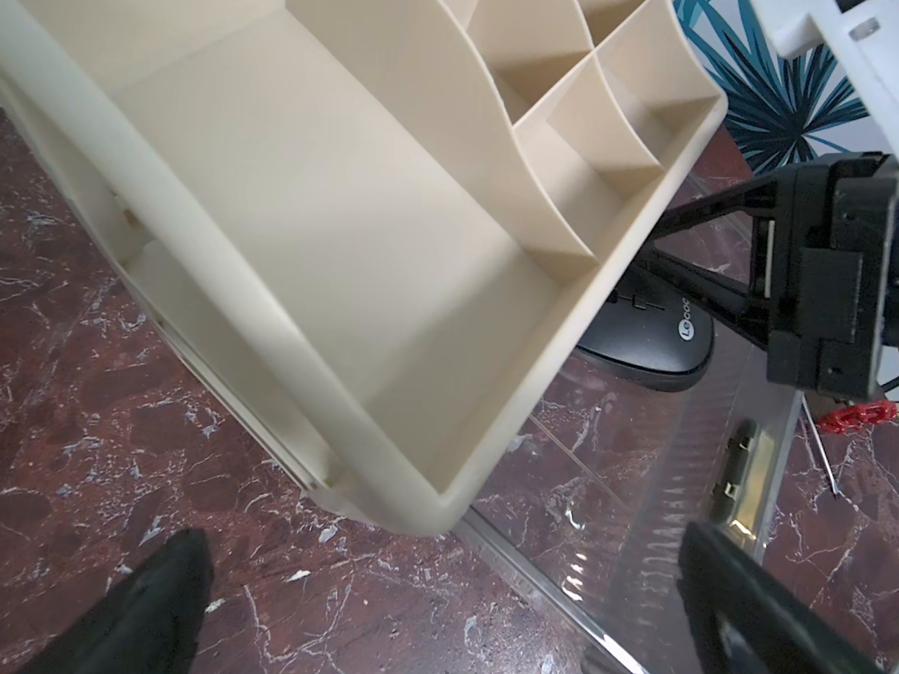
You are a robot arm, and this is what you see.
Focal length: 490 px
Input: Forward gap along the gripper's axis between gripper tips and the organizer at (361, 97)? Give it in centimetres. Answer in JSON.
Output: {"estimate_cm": 11.4}
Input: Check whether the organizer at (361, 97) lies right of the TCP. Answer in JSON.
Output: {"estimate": false}
